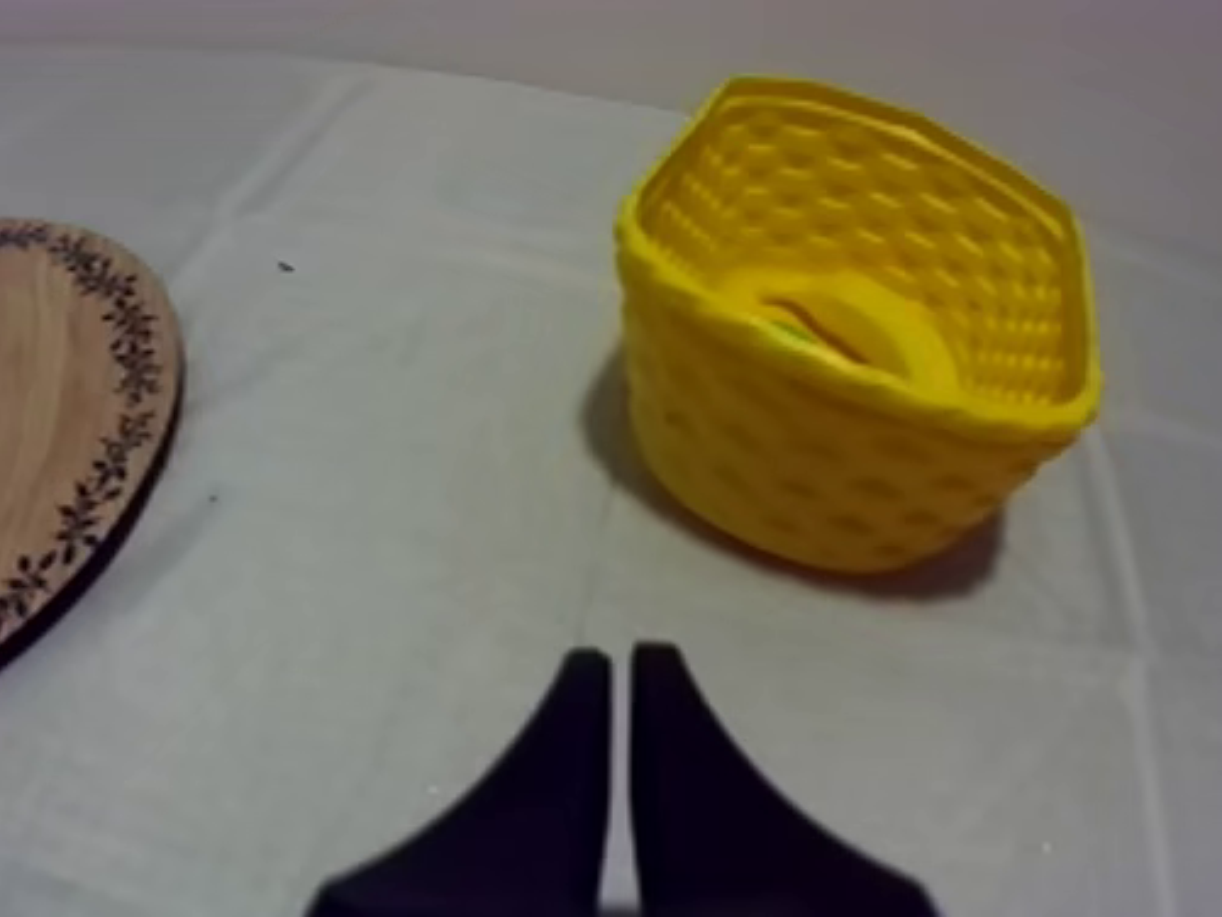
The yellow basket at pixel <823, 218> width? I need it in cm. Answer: 16.6
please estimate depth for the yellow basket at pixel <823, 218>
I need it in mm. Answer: 461
